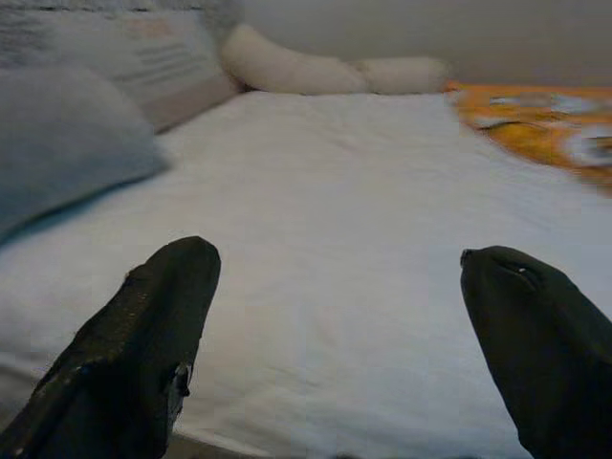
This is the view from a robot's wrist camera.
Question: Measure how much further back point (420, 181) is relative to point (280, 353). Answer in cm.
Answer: 28.3 cm

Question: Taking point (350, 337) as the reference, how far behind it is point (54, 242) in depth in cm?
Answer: 11.7 cm

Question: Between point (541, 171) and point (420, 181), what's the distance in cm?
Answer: 21.9 cm

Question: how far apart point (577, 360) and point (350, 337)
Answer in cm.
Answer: 30.0 cm

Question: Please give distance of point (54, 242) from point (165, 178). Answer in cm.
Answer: 20.2 cm

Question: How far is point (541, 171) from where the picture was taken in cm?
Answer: 65.7 cm

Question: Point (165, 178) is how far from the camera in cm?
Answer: 62.8 cm

